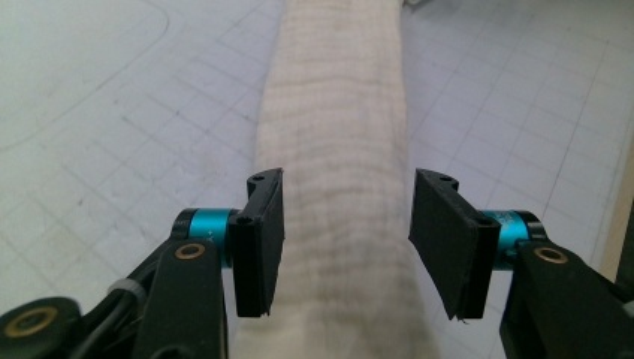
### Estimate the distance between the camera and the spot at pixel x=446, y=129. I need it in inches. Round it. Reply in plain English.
Measured from the camera, the spot at pixel x=446, y=129 is 7 inches away.

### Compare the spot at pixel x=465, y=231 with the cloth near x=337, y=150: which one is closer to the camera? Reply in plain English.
Between the spot at pixel x=465, y=231 and the cloth near x=337, y=150, the one more in the foreground is the spot at pixel x=465, y=231.

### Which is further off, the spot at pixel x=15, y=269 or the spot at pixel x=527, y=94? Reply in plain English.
Comparing how far the spot at pixel x=15, y=269 and the spot at pixel x=527, y=94 are from the camera, the farther is the spot at pixel x=527, y=94.

